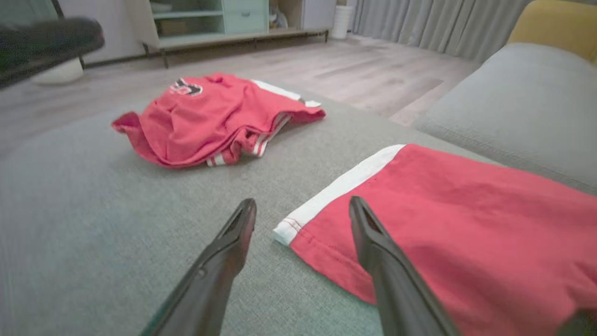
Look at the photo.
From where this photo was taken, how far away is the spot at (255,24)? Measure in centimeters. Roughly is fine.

Roughly 193cm.

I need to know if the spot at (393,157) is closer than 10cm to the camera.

No.

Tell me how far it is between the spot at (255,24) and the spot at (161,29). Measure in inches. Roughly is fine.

Roughly 29in.

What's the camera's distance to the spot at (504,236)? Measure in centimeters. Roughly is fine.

Roughly 15cm.

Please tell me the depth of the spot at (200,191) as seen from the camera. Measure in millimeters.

Roughly 212mm.

